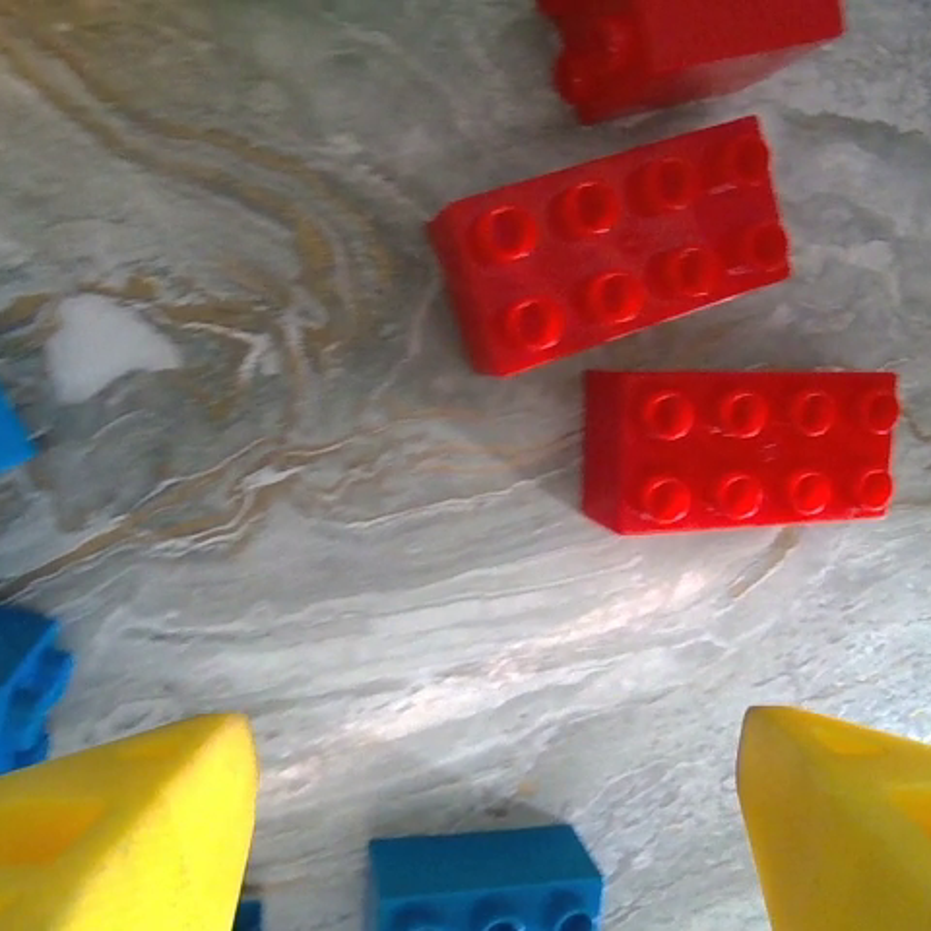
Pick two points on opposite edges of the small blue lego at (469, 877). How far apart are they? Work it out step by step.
Actual span ≈ 4.9 cm
Opposite edges: (367, 877), (602, 877)
Apparent span = 602 − 367 = 235 px
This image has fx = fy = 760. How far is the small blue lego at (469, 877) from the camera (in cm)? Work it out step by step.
Depth = focal length × actual span ÷ apparent span = 760 × 4.9 ÷ 235 = 15.8 cm
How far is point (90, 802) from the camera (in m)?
0.070
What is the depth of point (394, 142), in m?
0.144
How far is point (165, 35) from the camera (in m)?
0.132
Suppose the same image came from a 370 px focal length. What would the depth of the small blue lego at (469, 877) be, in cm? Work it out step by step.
Depth = focal length × actual span ÷ apparent span = 370 × 4.9 ÷ 235 = 7.7 cm
